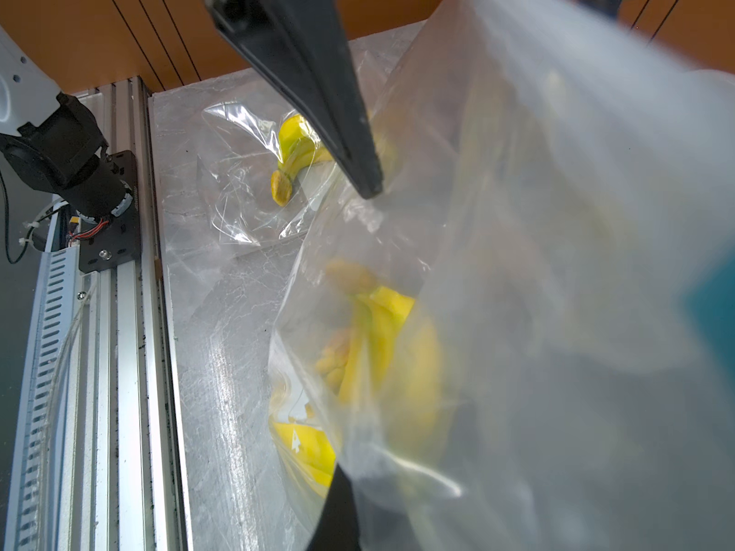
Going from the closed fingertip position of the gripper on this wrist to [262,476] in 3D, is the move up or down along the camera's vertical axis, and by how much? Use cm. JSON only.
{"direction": "down", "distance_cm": 12.3}

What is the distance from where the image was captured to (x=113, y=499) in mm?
282

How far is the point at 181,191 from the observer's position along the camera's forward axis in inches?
17.76

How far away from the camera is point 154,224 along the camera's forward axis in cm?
42.4

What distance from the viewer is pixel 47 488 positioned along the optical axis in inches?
11.25

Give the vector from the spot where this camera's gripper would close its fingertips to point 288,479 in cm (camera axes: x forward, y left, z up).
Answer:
(18.3, 7.1, -12.1)

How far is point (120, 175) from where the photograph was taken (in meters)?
0.459

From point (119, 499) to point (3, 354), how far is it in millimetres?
222

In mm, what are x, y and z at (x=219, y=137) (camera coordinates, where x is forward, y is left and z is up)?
(503, 243, 212)

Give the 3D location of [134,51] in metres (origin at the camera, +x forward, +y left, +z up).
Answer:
(0.559, 0.431, 0.387)

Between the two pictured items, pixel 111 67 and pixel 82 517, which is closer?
pixel 82 517

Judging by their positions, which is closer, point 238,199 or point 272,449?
point 272,449

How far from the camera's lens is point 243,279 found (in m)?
0.380

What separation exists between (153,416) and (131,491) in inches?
2.33

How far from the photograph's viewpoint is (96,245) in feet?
1.308

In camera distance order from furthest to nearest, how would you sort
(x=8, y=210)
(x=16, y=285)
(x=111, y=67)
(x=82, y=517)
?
1. (x=111, y=67)
2. (x=8, y=210)
3. (x=16, y=285)
4. (x=82, y=517)

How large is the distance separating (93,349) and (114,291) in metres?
0.072

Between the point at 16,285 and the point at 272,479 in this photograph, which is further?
the point at 16,285

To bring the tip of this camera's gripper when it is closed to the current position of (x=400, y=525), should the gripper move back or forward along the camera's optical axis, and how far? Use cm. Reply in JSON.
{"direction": "back", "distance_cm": 3.2}

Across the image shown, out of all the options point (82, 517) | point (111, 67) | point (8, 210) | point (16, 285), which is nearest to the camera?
point (82, 517)

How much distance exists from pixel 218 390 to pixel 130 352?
0.116 m

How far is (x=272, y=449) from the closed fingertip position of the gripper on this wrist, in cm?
24.2

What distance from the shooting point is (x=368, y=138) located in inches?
3.79

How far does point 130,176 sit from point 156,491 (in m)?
0.403

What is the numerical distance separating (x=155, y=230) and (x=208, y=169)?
0.384 feet

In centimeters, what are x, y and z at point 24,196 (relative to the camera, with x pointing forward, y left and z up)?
(45.3, 51.3, 11.0)

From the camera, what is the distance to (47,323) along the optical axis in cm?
36.0
